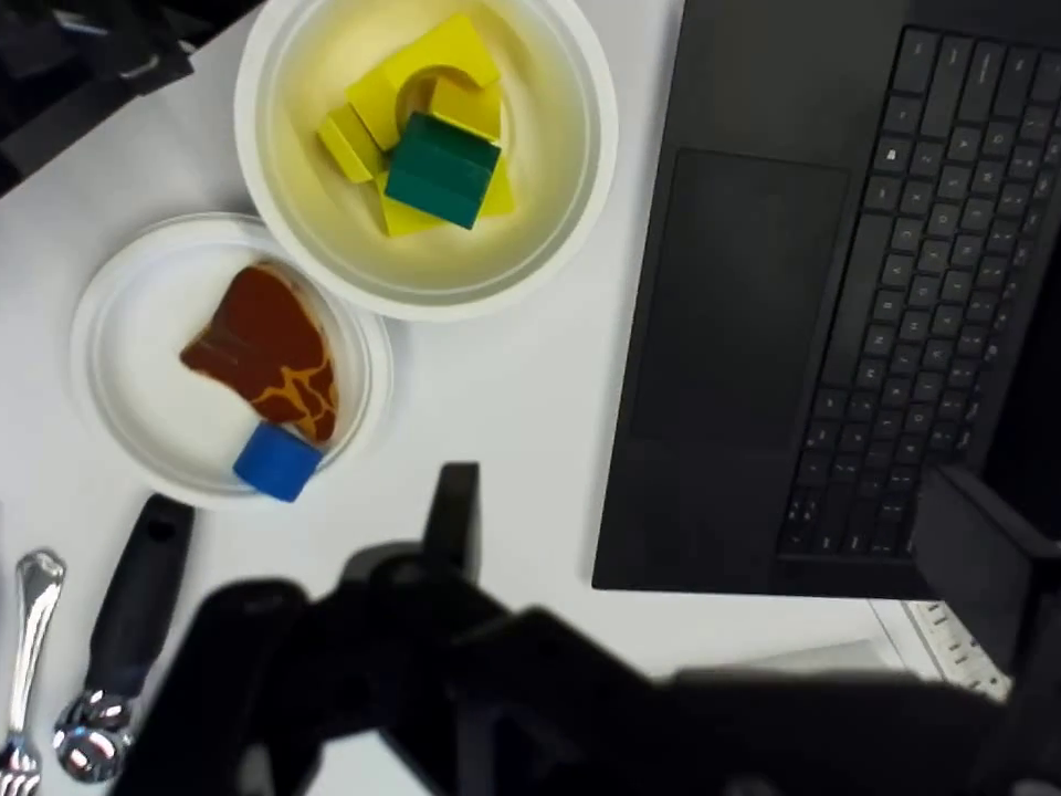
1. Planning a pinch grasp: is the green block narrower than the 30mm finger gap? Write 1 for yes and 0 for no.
0
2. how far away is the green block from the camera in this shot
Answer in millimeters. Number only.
336
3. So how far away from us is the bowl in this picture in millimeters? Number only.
378
